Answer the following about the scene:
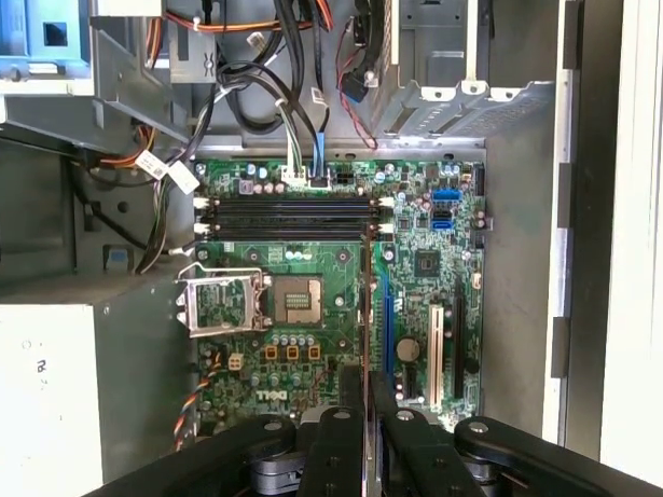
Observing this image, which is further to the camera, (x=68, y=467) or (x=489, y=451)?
(x=68, y=467)

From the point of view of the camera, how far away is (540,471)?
0.091 m

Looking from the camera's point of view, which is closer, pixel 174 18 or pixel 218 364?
pixel 174 18

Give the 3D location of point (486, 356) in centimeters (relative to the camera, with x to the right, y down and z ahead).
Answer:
(13.3, 9.2, 36.2)

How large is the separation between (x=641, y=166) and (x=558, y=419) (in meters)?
0.232

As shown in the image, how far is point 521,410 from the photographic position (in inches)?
11.66

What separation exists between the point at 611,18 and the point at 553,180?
77mm

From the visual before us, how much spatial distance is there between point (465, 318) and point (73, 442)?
289 mm

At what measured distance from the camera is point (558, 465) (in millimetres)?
90

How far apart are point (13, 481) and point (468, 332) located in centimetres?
32.6

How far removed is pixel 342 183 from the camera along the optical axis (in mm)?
346

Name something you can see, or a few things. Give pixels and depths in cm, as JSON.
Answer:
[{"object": "motherboard", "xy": [294, 252], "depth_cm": 35.8}]

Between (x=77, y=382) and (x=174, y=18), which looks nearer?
(x=77, y=382)

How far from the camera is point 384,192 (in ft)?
1.170

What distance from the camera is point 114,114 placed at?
31.5 cm

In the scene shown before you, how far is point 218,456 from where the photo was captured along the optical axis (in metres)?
0.094

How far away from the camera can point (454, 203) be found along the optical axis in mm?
357

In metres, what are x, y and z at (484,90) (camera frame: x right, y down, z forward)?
(0.076, -0.079, 0.212)
